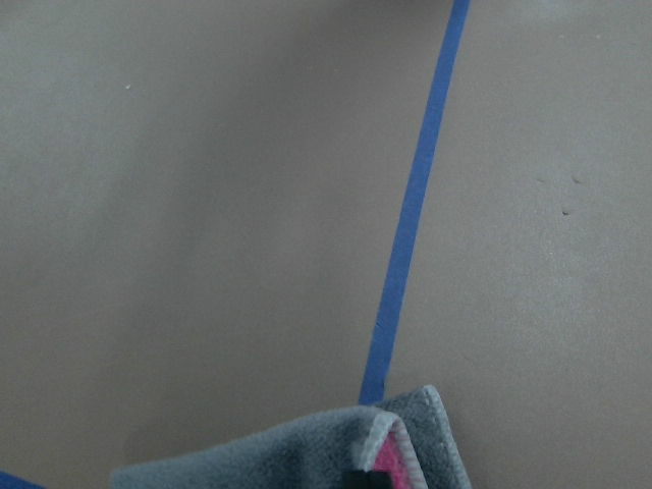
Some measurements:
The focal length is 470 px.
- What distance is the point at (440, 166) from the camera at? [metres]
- 0.255m.
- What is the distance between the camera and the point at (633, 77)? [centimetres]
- 27.4cm.
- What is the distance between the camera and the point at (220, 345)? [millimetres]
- 218mm.
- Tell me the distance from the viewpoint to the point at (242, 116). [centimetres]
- 28.0cm.
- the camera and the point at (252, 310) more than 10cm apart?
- Yep.
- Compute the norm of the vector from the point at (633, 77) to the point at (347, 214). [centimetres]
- 19.0cm.
